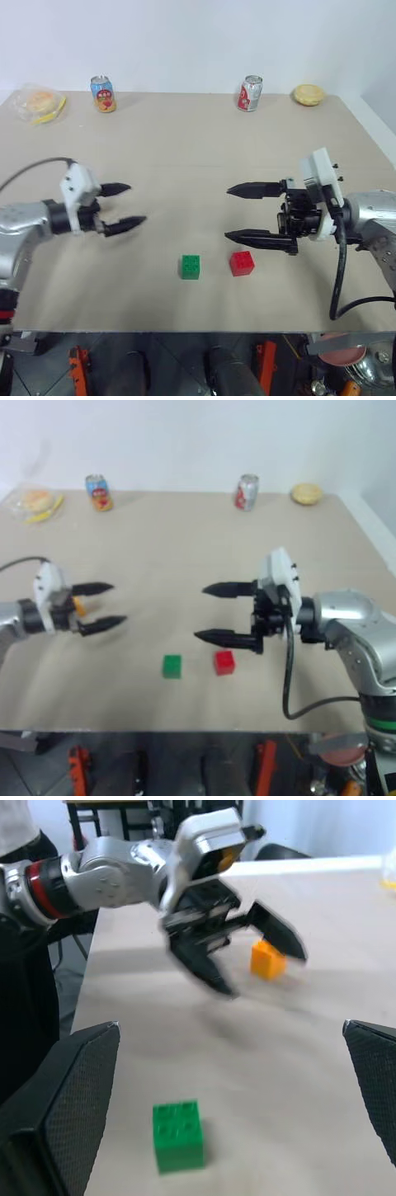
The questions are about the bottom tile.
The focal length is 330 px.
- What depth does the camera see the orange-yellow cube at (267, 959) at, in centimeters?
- 36.8cm or so.
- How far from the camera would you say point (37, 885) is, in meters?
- It's about 0.312m away.
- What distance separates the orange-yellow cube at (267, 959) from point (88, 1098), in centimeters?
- Roughly 31.8cm in a straight line.
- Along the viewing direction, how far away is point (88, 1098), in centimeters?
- About 7.5cm.
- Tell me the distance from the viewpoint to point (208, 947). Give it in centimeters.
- Around 31.5cm.
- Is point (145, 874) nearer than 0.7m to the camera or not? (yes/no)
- Yes
